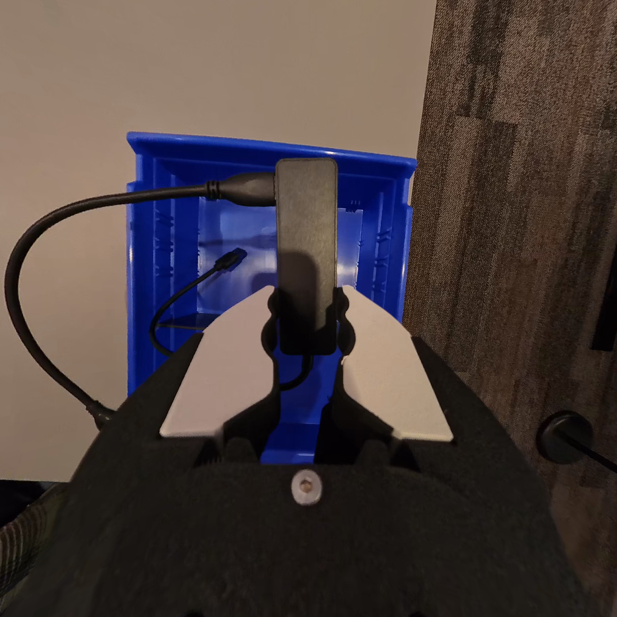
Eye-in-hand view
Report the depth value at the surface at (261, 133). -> 28.2 centimetres.
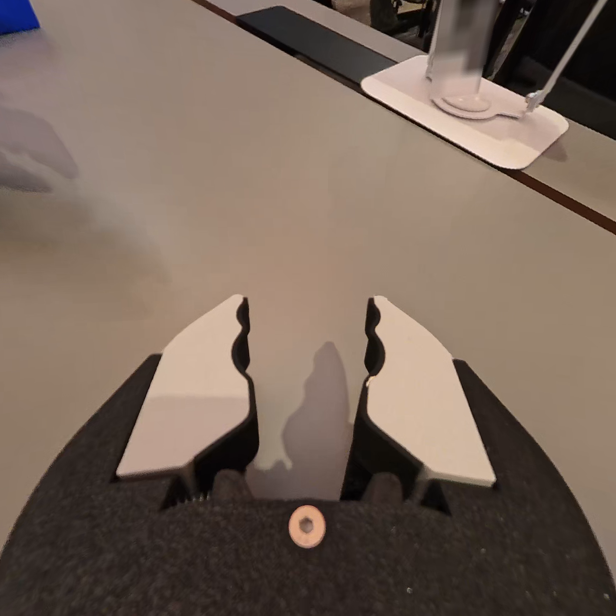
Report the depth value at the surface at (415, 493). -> 6.3 centimetres.
